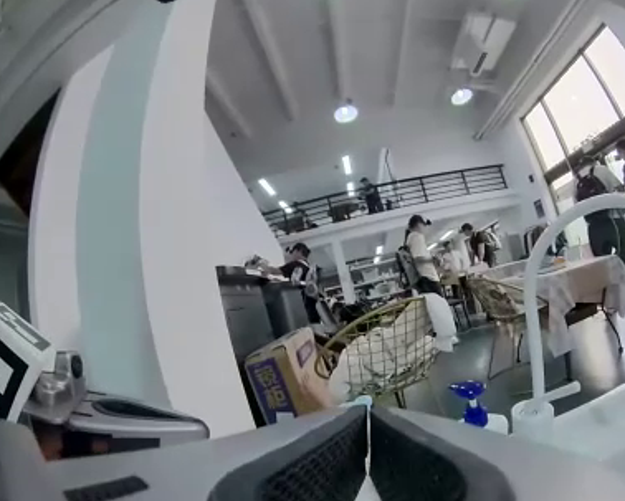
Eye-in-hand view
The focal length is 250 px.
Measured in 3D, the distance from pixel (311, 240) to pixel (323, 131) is 276 cm.
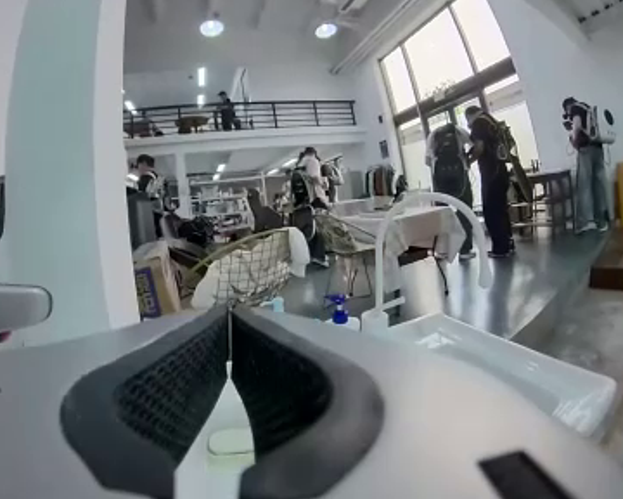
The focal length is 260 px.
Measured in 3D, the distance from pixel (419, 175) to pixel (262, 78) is 445 cm.
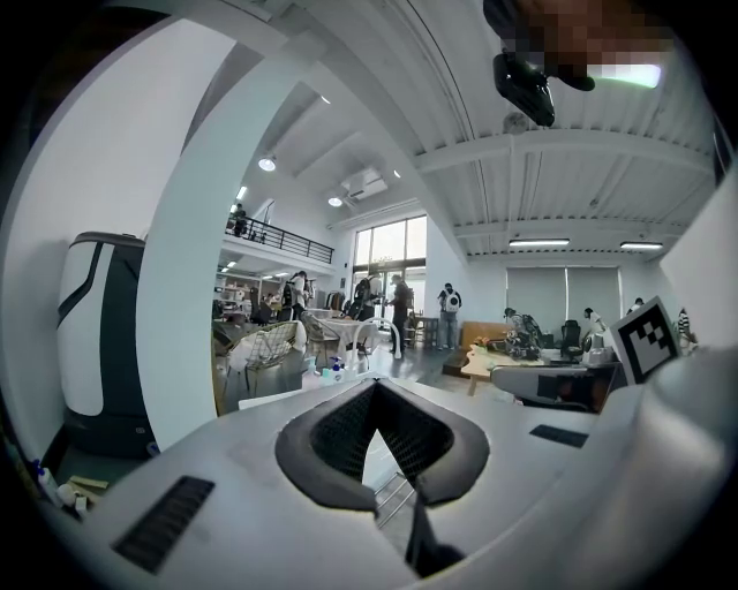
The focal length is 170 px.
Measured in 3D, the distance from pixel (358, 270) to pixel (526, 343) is 608 cm.
